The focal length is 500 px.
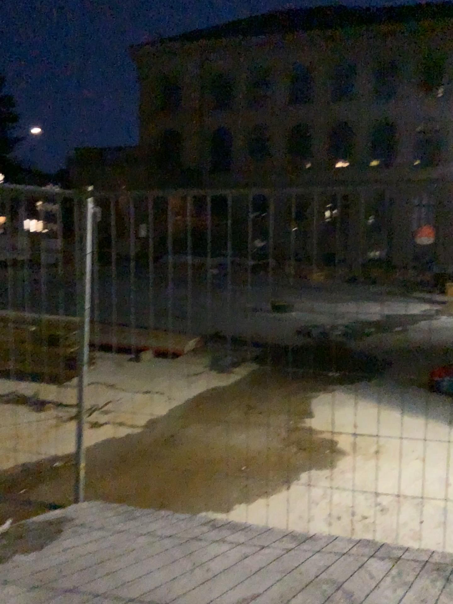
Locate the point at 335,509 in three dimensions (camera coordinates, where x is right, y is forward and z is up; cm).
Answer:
(69, 316, -135)

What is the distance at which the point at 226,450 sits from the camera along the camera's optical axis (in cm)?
409

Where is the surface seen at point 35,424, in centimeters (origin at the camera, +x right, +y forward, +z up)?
(-166, 440, -113)

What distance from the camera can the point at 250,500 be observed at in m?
3.30

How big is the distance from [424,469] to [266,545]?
1.95m

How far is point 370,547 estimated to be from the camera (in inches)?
90.7

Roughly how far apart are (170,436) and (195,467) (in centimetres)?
68

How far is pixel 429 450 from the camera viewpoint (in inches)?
161

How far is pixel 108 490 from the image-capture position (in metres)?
3.41

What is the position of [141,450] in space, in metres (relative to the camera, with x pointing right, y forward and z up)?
(-0.69, 4.13, -1.28)

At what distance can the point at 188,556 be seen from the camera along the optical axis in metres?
2.22

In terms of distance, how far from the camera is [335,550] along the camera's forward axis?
7.50 ft

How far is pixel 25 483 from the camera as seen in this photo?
333 cm

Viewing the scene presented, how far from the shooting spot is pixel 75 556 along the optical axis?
2266 mm
